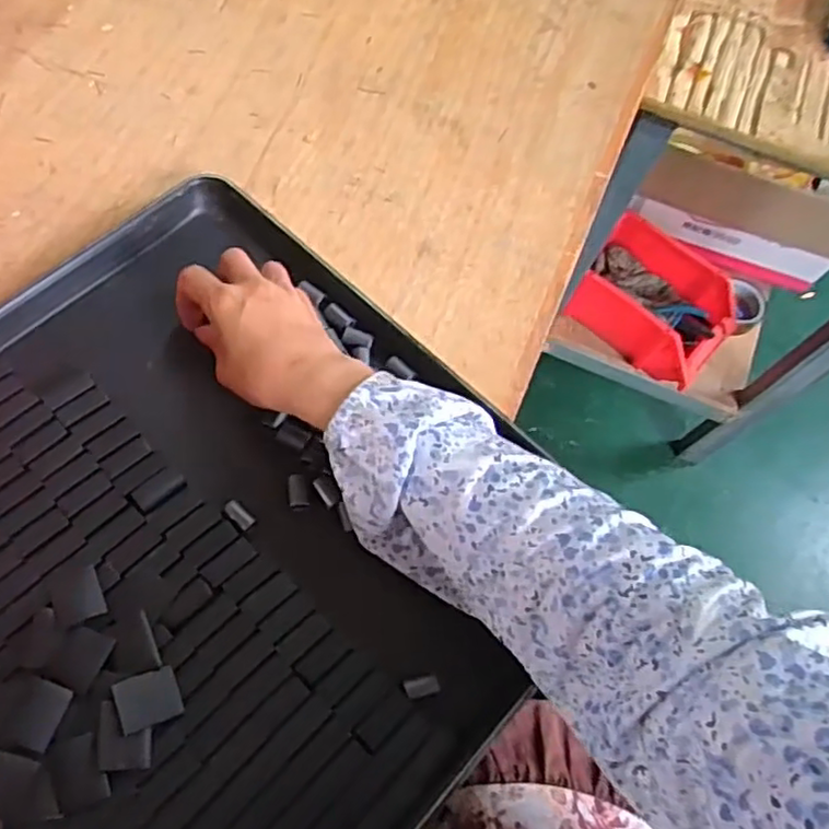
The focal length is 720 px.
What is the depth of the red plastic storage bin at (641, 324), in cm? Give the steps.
Endpoints: (587, 272), (711, 355)
Physical size ≈ 23.8 cm
Apparent size = √((711 - 587)² + (355 - 272)²) = 149 px
Distance = focal length × physical size / apparent size = 720 × 23.8 / 149 = 115.0 cm
